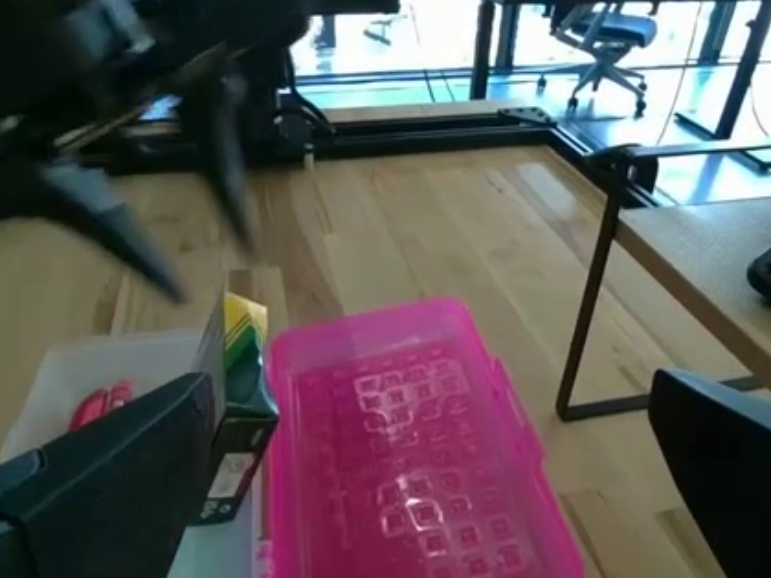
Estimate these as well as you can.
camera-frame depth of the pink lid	12.1 inches
